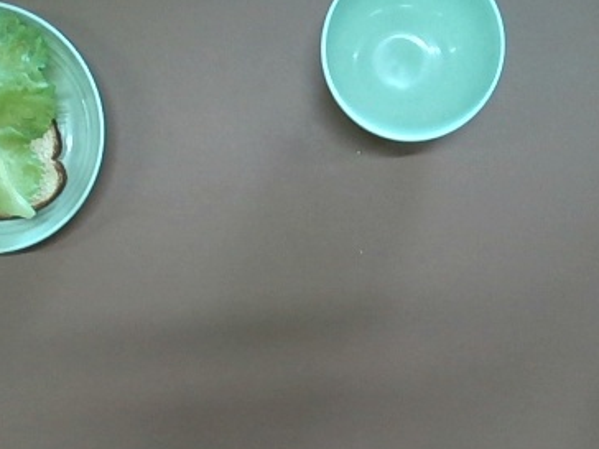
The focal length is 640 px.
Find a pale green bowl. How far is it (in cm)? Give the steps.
Position in the image: (413, 40)
Edge pixels: (321, 46), (504, 46)
Size in pixels = 504 - 321 = 183 px
Actual size ≈ 13.3 cm
Depth = focal length × actual size / size in pixels = 640 × 13.3 / 183 = 46.5 cm
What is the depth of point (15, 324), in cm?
55.2
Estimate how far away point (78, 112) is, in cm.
52.0
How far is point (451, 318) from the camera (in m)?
0.542
